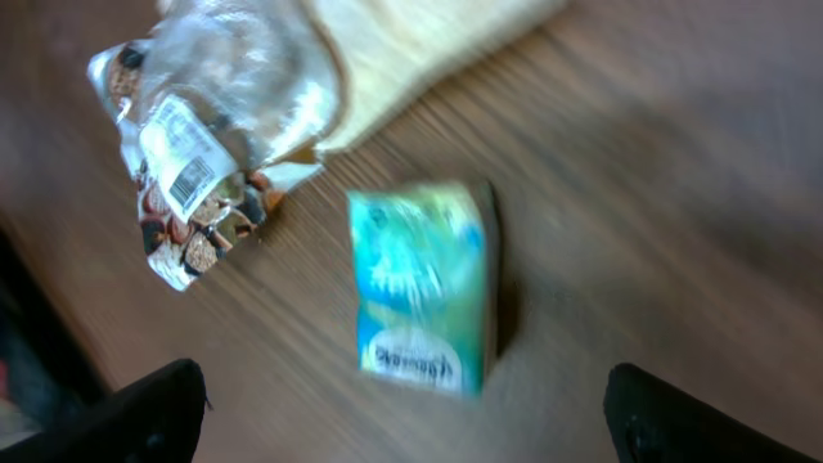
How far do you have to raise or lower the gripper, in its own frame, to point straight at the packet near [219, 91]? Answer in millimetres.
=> Up by 50 mm
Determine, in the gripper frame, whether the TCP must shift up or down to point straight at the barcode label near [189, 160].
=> Up
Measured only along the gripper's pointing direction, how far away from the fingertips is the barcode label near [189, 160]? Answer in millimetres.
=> 114 mm
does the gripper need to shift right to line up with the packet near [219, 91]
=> No
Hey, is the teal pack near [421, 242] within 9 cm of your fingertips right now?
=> Yes
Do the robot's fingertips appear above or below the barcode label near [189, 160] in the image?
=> Below
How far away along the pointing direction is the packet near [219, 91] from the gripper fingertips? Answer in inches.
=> 5.0 in
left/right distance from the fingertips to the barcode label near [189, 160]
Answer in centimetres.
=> Left by 10.1 cm
